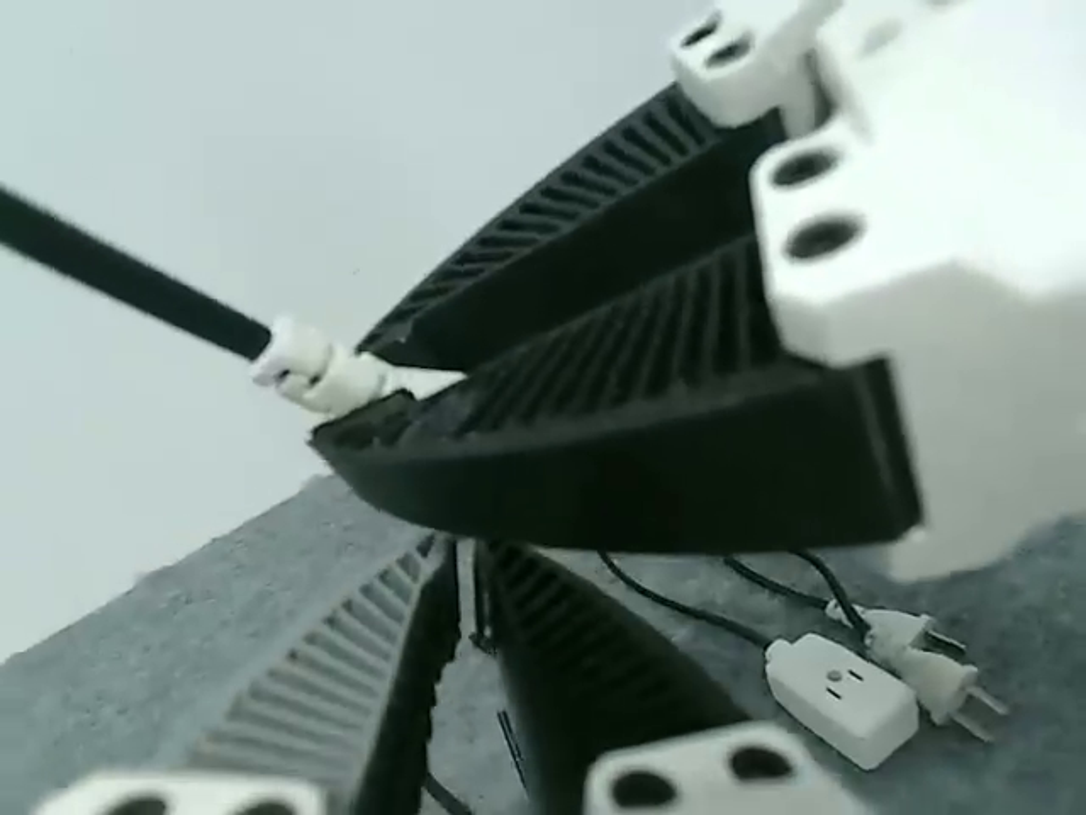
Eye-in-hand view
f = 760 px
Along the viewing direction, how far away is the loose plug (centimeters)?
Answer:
28.8 centimetres.
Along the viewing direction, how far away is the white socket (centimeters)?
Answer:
28.7 centimetres.
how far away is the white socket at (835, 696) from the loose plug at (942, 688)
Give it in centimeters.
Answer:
4.1 centimetres.
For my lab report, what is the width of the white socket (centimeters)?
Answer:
3.4 centimetres.
